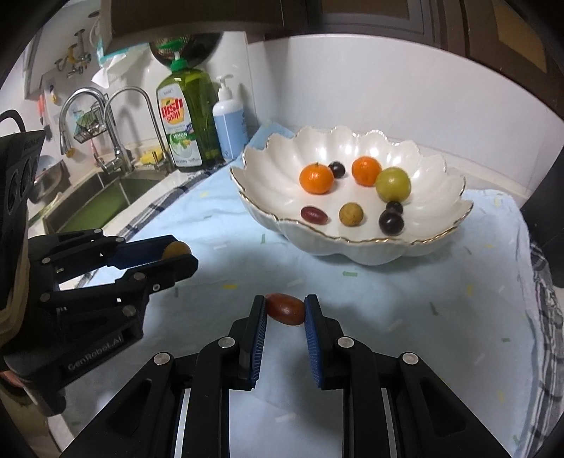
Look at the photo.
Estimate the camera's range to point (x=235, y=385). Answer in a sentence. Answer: The camera is separated from point (x=235, y=385) by 64 millimetres.
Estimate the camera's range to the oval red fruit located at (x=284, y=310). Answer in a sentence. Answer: The camera is separated from the oval red fruit located at (x=284, y=310) by 116 millimetres.
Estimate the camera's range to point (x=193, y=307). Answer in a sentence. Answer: The camera is separated from point (x=193, y=307) by 184 millimetres.
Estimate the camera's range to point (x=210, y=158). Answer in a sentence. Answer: The camera is separated from point (x=210, y=158) by 401 millimetres.
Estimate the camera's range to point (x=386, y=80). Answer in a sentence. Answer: The camera is separated from point (x=386, y=80) by 249 millimetres.
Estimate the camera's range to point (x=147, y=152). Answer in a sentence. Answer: The camera is separated from point (x=147, y=152) by 585 millimetres.
